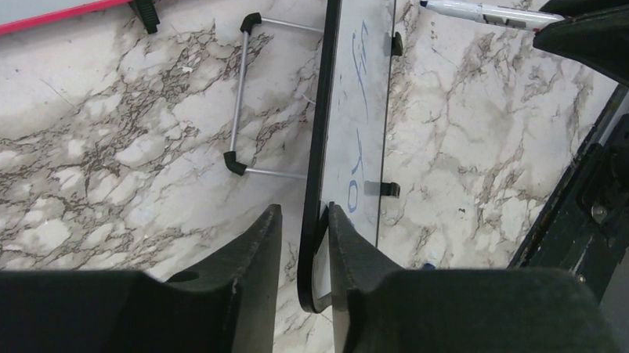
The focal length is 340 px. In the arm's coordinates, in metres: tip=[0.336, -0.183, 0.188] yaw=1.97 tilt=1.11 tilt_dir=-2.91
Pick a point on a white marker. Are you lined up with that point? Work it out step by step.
White marker: pixel (515, 18)
Going straight down, the gripper lands at: (304, 211)
Offset right in the picture ~ 0.112 m
Offset up in the picture ~ 0.106 m
Picture right, in the arm's axes = (cos(yaw), sin(yaw)) = (cos(1.97), sin(1.97)) = (-0.389, 0.921)
Picture up, in the arm's axes = (-sin(yaw), cos(yaw)) = (-0.921, -0.389)
Move = offset right * picture right + offset up * picture up = 0.112 * (-0.389, 0.921) + 0.106 * (-0.921, -0.389) = (-0.141, 0.062) m
Goal = tip + move = (0.336, -0.183) + (-0.141, 0.062) = (0.195, -0.121) m
Length of the move = sqrt((-0.141)**2 + 0.062**2) = 0.154 m
Lined up (within 0.02 m)? 0.154 >= 0.02, so no
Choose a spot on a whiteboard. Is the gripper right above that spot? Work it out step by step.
Whiteboard: pixel (28, 1)
Going straight down, the gripper lands at: (304, 211)
Offset right in the picture ~ -0.171 m
Offset up in the picture ~ 0.157 m
Picture right, in the arm's axes = (cos(yaw), sin(yaw)) = (cos(1.97), sin(1.97)) = (-0.389, 0.921)
Picture up, in the arm's axes = (-sin(yaw), cos(yaw)) = (-0.921, -0.389)
Move = offset right * picture right + offset up * picture up = -0.171 * (-0.389, 0.921) + 0.157 * (-0.921, -0.389) = (-0.078, -0.219) m
Goal = tip + move = (0.336, -0.183) + (-0.078, -0.219) = (0.258, -0.402) m
Length of the move = sqrt((-0.078)**2 + (-0.219)**2) = 0.232 m
Lined up (within 0.02 m)? 0.232 >= 0.02, so no
